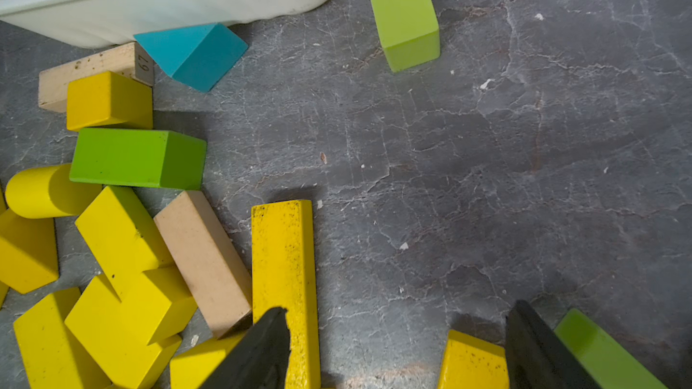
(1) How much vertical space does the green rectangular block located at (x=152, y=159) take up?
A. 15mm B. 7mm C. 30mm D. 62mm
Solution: C.
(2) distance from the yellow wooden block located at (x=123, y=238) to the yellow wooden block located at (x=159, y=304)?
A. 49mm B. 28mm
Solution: A.
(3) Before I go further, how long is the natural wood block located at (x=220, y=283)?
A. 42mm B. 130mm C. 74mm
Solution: C.
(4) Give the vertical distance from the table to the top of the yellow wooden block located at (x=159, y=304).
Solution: 25mm
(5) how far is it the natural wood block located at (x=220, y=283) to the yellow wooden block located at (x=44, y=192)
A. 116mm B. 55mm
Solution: A.
